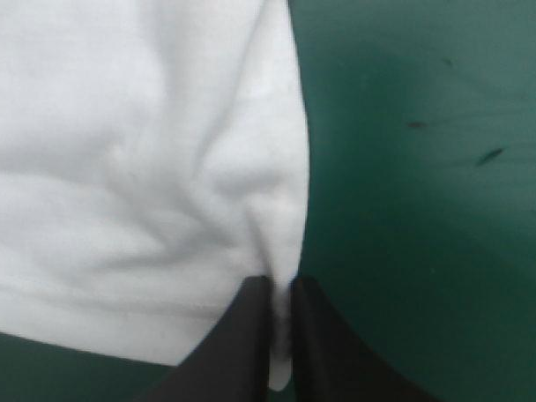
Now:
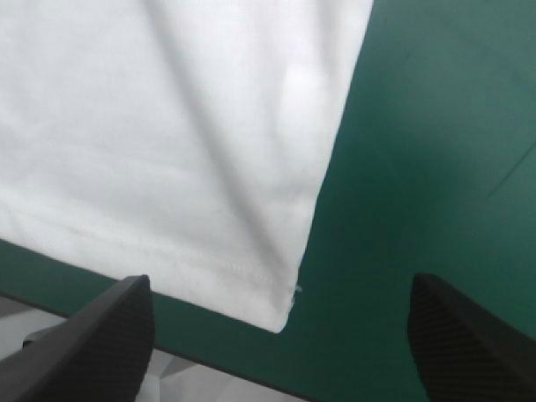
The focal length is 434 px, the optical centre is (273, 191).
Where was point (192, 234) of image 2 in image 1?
out of view
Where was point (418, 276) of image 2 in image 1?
on the gripper
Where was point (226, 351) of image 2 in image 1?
out of view
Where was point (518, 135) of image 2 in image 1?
out of view
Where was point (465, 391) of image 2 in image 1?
on the gripper
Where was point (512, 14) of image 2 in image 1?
out of view
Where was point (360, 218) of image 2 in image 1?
out of view
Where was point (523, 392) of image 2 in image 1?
on the gripper
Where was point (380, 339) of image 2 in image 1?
out of view
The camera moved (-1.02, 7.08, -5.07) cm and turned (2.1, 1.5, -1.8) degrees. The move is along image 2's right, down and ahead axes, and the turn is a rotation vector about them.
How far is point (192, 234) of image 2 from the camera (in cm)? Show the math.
Match in image 1: out of view, so can't triangulate
Depth by eye ≈ 18.3 cm
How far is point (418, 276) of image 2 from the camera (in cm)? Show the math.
Match in image 1: it moves with the camera, so can't triangulate
Depth by eye ≈ 11.6 cm
